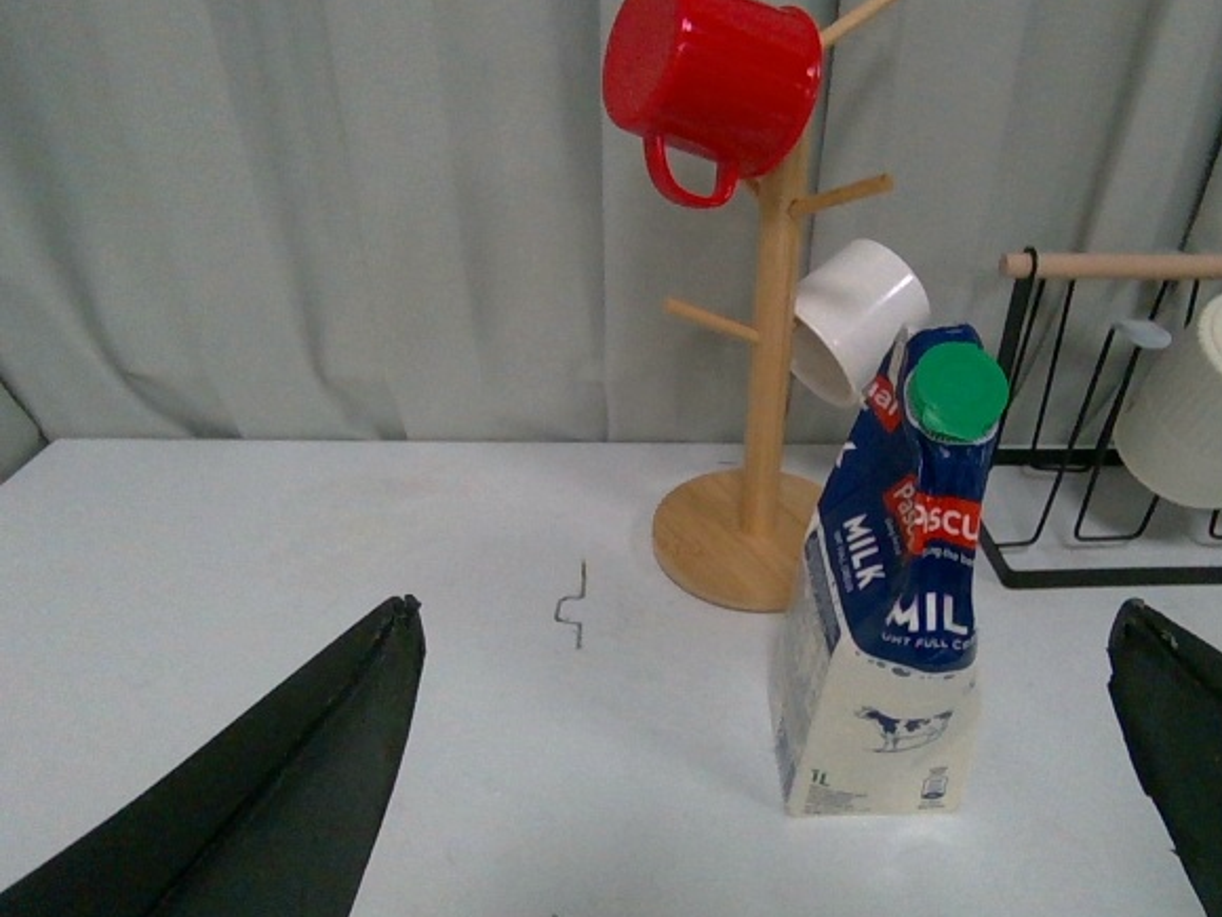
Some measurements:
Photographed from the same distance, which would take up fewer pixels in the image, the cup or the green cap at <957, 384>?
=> the green cap
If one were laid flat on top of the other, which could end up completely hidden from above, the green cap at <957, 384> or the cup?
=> the green cap
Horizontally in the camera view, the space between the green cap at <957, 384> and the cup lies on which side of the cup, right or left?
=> right
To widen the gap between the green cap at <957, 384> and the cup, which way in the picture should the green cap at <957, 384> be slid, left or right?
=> right
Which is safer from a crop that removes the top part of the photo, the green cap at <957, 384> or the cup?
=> the green cap
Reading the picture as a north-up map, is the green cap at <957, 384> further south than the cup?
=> yes
